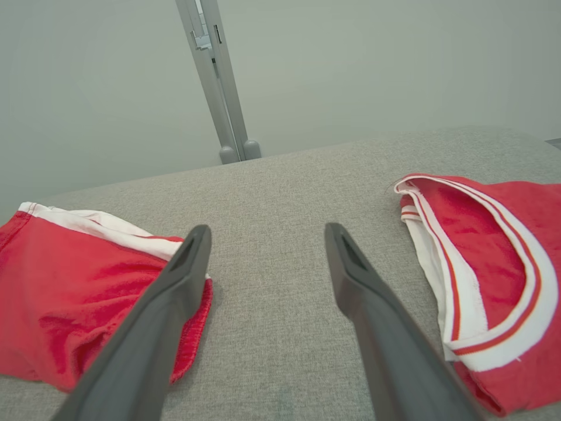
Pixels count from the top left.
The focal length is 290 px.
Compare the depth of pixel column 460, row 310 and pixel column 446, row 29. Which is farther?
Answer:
pixel column 446, row 29
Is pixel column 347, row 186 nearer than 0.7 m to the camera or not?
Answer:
yes
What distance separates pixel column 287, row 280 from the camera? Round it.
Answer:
approximately 0.23 m
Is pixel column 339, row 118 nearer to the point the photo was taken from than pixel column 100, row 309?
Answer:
no
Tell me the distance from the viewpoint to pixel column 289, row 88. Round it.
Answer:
approximately 0.65 m
